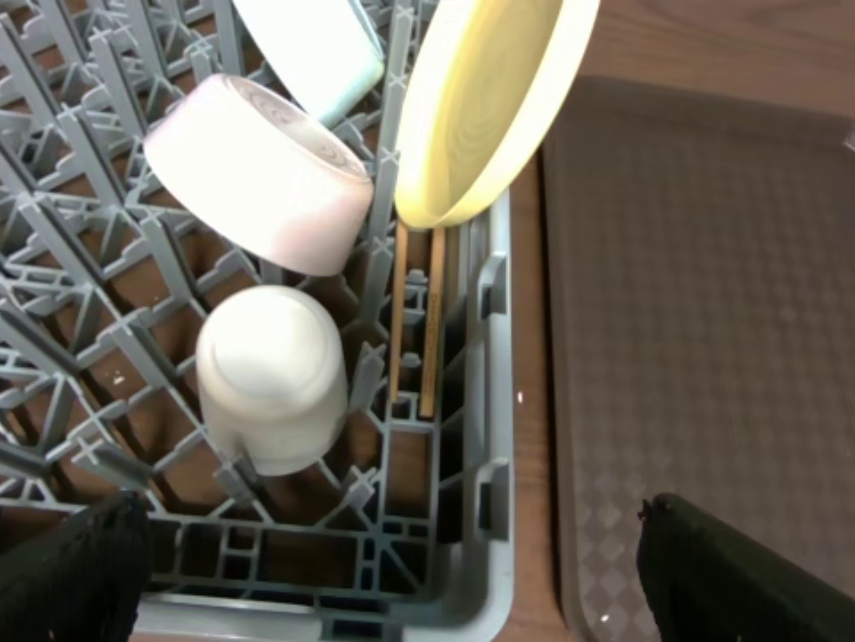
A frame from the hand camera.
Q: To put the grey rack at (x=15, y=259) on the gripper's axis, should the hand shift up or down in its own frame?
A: In the tool frame, pointing straight at the grey rack at (x=15, y=259) requires the gripper to move down.
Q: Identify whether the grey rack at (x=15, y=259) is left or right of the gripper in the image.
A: To reach the grey rack at (x=15, y=259), the hand has to go left.
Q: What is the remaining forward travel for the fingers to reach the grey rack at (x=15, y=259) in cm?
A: Counting only the direction the gripper points, the grey rack at (x=15, y=259) is ahead of the jaw tips by 23.8cm.
